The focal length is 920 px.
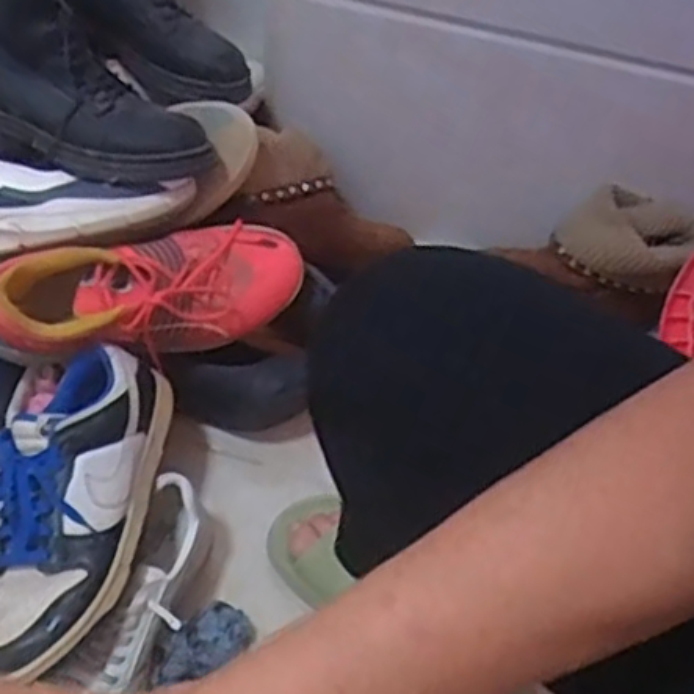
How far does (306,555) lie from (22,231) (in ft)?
1.173

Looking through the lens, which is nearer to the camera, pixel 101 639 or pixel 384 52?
pixel 101 639

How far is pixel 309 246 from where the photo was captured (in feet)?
3.110

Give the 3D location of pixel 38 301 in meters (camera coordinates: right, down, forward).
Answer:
(-0.276, -0.041, 0.807)

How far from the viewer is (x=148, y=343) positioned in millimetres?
787

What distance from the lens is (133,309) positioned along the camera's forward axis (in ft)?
2.502

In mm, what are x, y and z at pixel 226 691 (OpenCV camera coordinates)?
(-35, 99, 263)

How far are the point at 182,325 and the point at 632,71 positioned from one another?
1.516ft

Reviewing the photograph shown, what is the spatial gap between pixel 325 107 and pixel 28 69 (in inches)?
12.81

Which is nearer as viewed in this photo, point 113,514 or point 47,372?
point 113,514

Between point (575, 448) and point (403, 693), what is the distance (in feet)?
0.319

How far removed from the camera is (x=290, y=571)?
30.71 inches

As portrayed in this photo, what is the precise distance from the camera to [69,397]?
0.802m

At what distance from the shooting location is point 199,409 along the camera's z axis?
0.880 meters

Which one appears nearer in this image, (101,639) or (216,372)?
(101,639)

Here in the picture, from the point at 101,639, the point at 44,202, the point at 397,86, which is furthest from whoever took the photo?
the point at 397,86

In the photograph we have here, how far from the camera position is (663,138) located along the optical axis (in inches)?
36.01

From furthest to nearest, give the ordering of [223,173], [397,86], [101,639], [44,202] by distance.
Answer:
[397,86]
[223,173]
[44,202]
[101,639]

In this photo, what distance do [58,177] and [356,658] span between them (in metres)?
0.607

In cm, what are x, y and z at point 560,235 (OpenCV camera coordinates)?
(20.9, -11.0, 91.0)

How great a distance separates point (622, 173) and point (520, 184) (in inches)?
4.22

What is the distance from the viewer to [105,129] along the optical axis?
774 mm

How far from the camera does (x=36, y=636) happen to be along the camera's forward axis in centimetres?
63.8
